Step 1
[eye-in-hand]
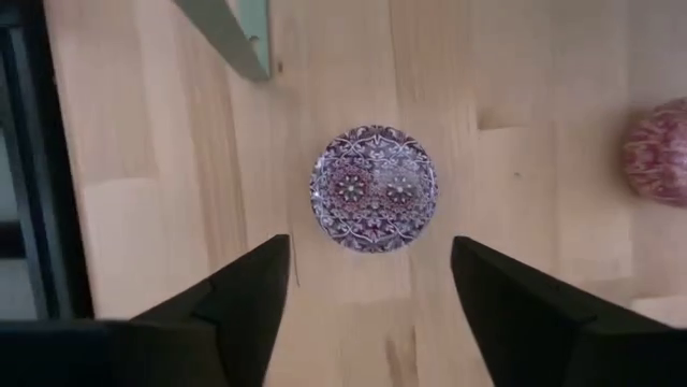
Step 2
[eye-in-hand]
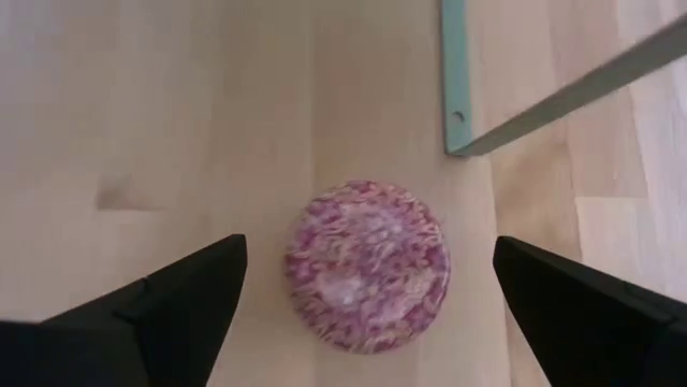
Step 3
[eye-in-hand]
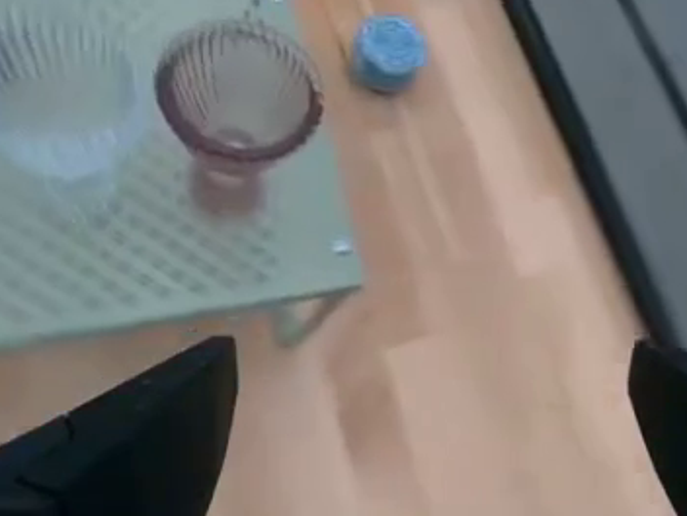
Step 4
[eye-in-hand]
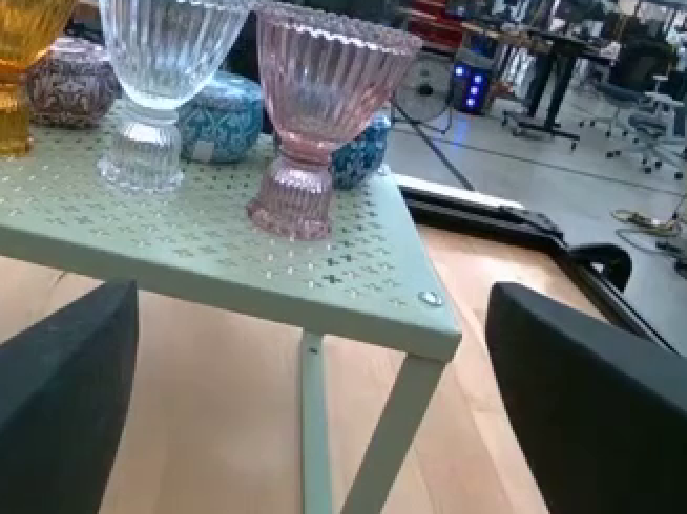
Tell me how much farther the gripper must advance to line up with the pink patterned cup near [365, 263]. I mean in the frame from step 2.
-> 11 mm.
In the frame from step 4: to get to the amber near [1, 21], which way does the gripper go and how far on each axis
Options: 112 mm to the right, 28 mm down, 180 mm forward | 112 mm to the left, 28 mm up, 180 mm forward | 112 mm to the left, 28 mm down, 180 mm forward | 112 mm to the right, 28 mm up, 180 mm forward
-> 112 mm to the left, 28 mm up, 180 mm forward
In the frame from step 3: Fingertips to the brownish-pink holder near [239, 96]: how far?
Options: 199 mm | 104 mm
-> 199 mm
